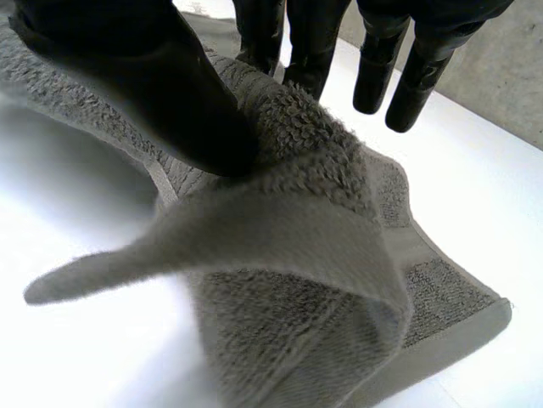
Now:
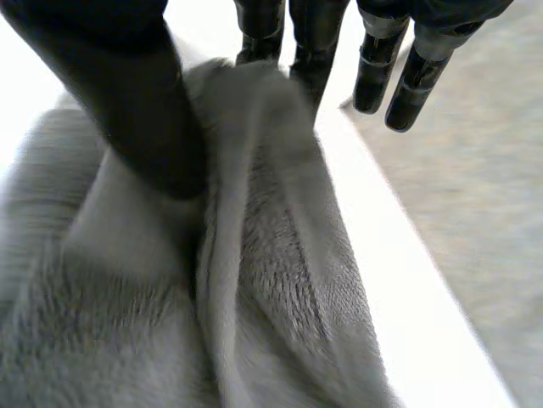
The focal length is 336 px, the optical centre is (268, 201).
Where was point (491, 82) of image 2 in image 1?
out of view
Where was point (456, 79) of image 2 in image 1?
out of view
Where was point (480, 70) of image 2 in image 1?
out of view
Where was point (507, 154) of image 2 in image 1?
out of view
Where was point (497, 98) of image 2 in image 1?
out of view
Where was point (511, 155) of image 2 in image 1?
out of view
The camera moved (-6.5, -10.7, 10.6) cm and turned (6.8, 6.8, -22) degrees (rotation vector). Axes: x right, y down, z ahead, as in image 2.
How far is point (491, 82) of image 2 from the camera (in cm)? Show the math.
Same point in image 1: out of view, so can't triangulate
Estimated depth: about 62.0 cm
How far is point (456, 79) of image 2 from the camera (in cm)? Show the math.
Same point in image 1: out of view, so can't triangulate
Estimated depth: about 66.6 cm
